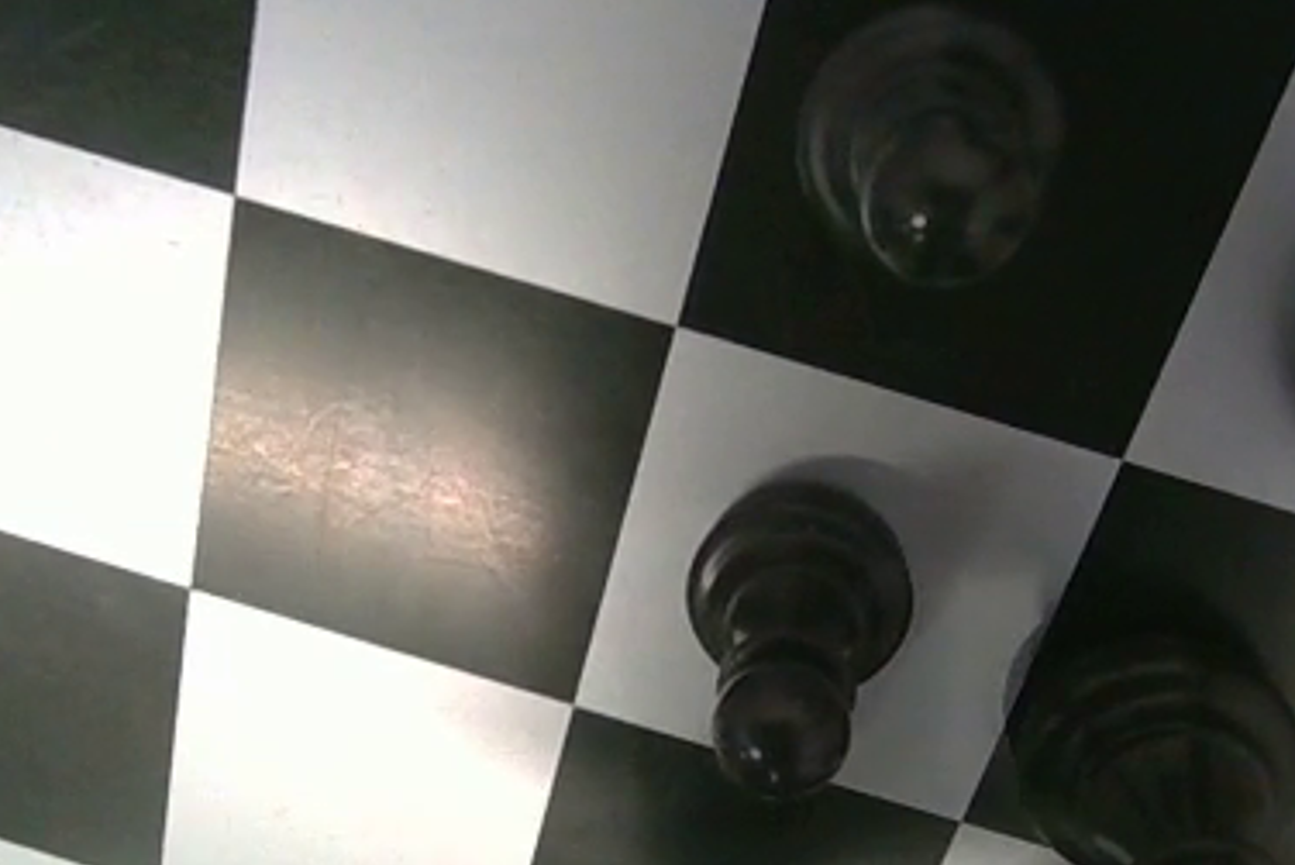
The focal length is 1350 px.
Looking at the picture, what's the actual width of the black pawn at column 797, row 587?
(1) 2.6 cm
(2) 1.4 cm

(2)

